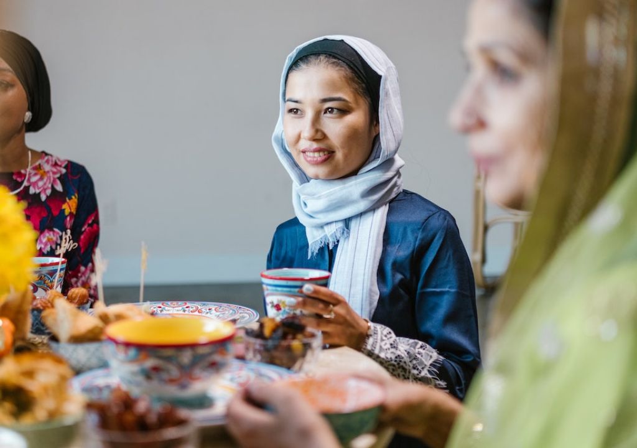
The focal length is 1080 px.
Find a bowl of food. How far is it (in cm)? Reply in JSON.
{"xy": [170, 356], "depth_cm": 123.8}
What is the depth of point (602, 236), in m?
1.038
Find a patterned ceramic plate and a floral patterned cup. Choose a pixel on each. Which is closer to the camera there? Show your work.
Patterned ceramic plate: pixel (219, 392), depth ~ 133.5 cm
Floral patterned cup: pixel (288, 289), depth ~ 158.1 cm
Depths: 133.5 < 158.1
Closer to the camera: patterned ceramic plate
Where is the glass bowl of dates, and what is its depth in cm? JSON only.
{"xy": [283, 343], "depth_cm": 142.8}
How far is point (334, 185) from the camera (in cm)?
210.0
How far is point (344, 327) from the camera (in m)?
1.667
